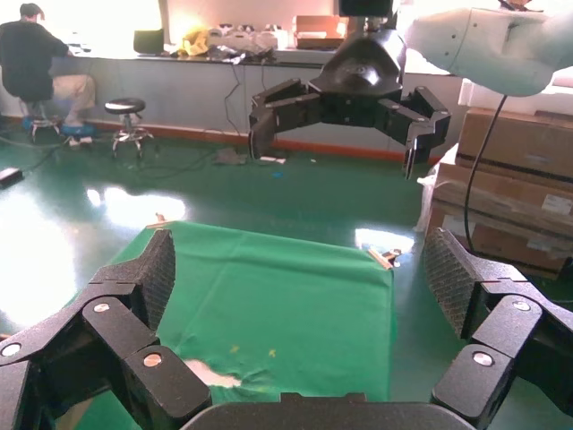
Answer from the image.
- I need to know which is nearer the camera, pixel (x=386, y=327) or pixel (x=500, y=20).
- Pixel (x=500, y=20), it seems.
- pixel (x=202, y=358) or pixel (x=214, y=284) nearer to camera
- Pixel (x=202, y=358).
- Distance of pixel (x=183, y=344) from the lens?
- Its depth is about 64.8 cm.
